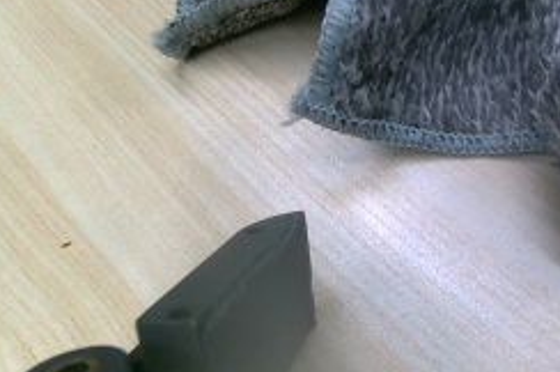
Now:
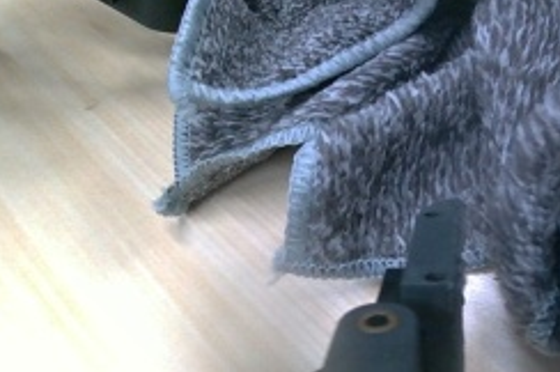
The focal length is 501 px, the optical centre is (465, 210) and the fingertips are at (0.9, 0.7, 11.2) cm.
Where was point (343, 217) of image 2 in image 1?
[374, 66]
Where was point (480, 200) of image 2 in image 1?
[513, 88]
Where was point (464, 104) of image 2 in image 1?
out of view
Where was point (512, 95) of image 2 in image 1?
out of view
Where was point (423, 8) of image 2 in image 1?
out of view
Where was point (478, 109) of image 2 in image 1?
out of view
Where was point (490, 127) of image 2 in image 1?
[546, 3]
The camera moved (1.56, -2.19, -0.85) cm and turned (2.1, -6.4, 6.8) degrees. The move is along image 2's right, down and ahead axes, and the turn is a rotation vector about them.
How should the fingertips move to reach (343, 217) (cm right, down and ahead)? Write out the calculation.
Match in image 1: (374, 66)
Lens distortion: small
With the camera's turn undone = (374, 66) rotated by (-2.1, 6.4, -6.8) degrees = (417, 96)
Shift in y = 96 - 217 = -121 px
Pixels from centre = 96 - 210 = -114 px
Depth = (focal length × move down - pixels from centre × move ahead) / shift = (501 × (-2.19) - (-114) × (-0.85)) / (-121) = (-1097.19 - 96.9) / (-121) = -1194.09 / (-121) = 9.9 cm
Right of the camera = (x - centre x) × depth / focal length = (343 - 465) × 9.9 / 501 = -2.4 cm
Down from the camera = (y - centre y) × depth / focal length = (217 - 210) × 9.9 / 501 = 0.1 cm
From the fingertips = (right, down, depth) - fingertips = (-2.4, 0.1, 9.9) - (0.9, 0.7, 11.2) = (-3.3, -0.6, -1.3) cm
Between the fingers? maybe
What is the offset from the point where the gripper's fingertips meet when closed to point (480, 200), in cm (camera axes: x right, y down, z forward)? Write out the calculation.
Match in image 1: (513, 88)
Lens distortion: small
With the camera's turn undone = (513, 88) rotated by (-2.1, 6.4, -6.8) degrees = (556, 97)
Shift in y = 97 - 200 = -103 px
Pixels from centre = 97 - 210 = -113 px
Depth = (focal length × move down - pixels from centre × move ahead) / shift = (501 × (-2.19) - (-113) × (-0.85)) / (-103) = (-1097.19 - 96.05) / (-103) = -1193.24 / (-103) = 11.6 cm
Right of the camera = (x - centre x) × depth / focal length = (480 - 465) × 11.6 / 501 = 0.3 cm
Down from the camera = (y - centre y) × depth / focal length = (200 - 210) × 11.6 / 501 = -0.2 cm
From the fingertips = (right, down, depth) - fingertips = (0.3, -0.2, 11.6) - (0.9, 0.7, 11.2) = (-0.6, -0.9, 0.4) cm
Between the fingers? maybe
